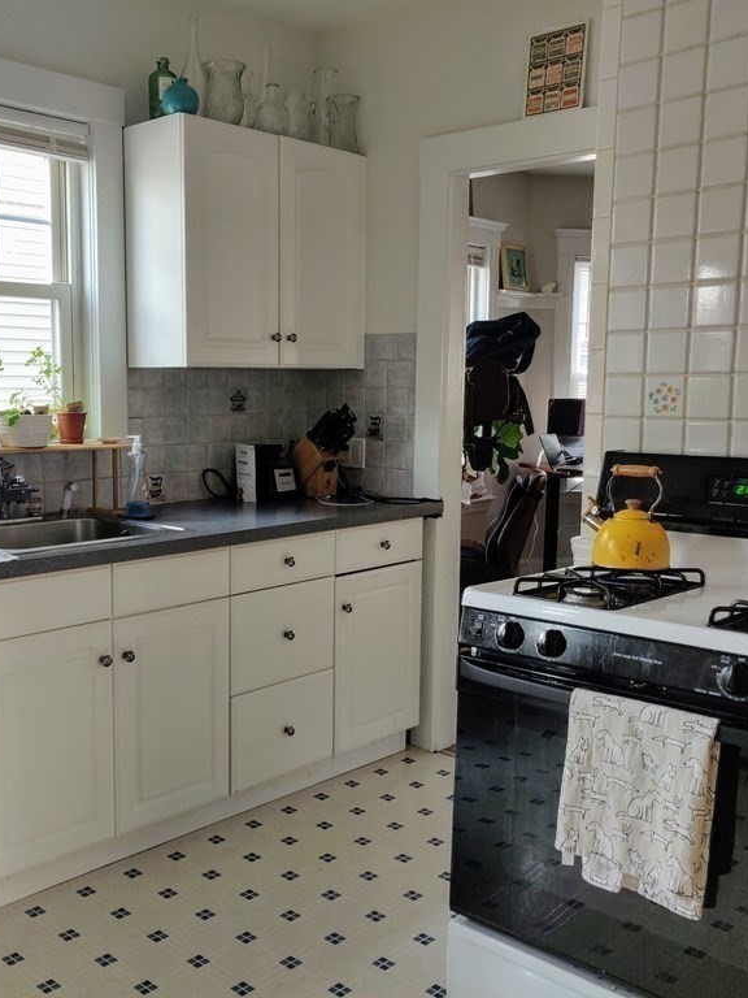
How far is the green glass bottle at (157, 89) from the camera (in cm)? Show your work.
Edges: (168, 58), (149, 117)
Physical size ≈ 20.6 cm
Size in pixels = sqrt((168 - 149)^2 + (117 - 58)^2) = 62 px
Focal length ≈ 960 px
Depth = focal length * physical size / size in pixels = 960 * 20.6 / 62 = 319.0 cm
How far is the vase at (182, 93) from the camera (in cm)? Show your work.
Edges: (160, 97), (199, 97)
Physical size ≈ 12.3 cm
Size in pixels = 199 - 160 = 39 px
Depth = focal length * physical size / size in pixels = 960 * 12.3 / 39 = 302.8 cm
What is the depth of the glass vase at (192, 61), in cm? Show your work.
Edges: (194, 18), (202, 103)
Physical size ≈ 28.7 cm
Size in pixels = sqrt((202 - 194)^2 + (103 - 18)^2) = 85 px
Depth = focal length * physical size / size in pixels = 960 * 28.7 / 85 = 324.1 cm
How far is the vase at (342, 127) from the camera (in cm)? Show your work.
Edges: (345, 93), (345, 151)
Physical size ≈ 21.3 cm
Size in pixels = 151 - 93 = 58 px
Depth = focal length * physical size / size in pixels = 960 * 21.3 / 58 = 352.6 cm
